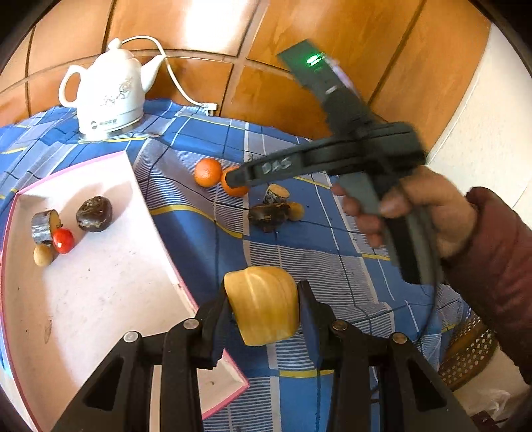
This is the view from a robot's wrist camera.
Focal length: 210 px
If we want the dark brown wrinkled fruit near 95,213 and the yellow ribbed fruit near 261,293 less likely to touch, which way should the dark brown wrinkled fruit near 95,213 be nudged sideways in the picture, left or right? left
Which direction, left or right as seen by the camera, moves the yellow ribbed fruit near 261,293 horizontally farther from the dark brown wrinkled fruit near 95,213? right
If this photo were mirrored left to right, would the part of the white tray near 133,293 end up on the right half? yes
